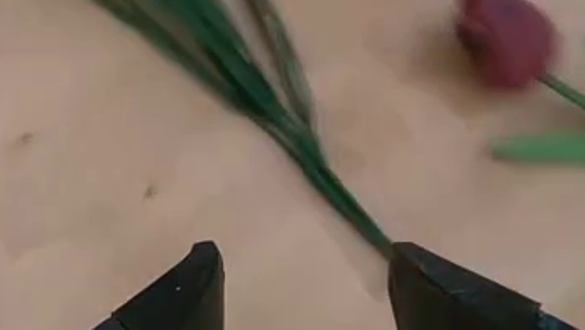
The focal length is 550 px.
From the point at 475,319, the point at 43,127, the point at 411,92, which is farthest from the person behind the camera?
the point at 411,92

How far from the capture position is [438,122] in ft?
0.786

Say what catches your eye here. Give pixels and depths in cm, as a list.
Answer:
- dark red tulip bud [504, 34]: 22.3 cm

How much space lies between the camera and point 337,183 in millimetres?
222

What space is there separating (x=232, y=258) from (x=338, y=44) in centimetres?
10.1

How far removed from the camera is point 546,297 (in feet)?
0.765

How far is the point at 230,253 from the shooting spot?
209 mm

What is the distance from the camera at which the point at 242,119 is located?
22.1cm

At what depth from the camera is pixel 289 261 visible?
0.213 meters

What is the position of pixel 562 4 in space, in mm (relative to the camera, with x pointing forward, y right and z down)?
(266, 125, -75)

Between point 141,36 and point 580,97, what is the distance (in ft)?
0.630

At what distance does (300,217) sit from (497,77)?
10.1 cm

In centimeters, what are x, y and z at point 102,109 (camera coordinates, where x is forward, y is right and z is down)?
(21.0, -7.5, -2.2)

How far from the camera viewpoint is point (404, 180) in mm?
231

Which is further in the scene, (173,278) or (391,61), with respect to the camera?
(391,61)

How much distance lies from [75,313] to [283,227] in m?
0.084

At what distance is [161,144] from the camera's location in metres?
0.212

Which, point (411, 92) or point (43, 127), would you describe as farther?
point (411, 92)
